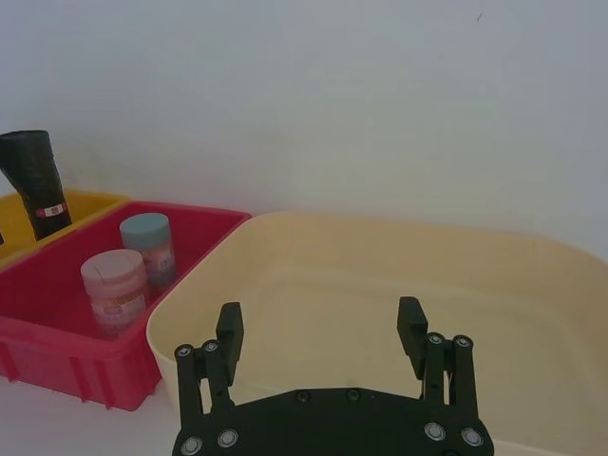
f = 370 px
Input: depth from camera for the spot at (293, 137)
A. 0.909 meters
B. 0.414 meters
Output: B.
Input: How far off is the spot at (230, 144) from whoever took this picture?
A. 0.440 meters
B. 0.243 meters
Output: A.
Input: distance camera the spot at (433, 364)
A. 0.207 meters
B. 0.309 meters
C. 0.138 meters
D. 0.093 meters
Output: C.
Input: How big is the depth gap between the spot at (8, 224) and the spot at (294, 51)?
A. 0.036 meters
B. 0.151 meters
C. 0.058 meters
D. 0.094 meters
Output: D.
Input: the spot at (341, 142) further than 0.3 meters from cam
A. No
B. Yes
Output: B.
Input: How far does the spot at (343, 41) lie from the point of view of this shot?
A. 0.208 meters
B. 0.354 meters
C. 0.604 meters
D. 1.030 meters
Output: B.
